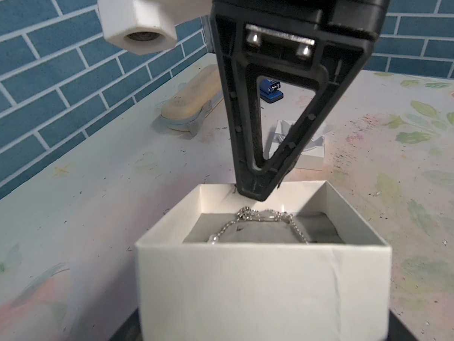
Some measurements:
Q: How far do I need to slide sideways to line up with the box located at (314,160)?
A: right 7.5 centimeters
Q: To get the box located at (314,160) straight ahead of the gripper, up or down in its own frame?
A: down
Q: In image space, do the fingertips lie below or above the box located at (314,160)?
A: below
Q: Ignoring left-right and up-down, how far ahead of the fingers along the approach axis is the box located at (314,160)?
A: 24.1 centimeters
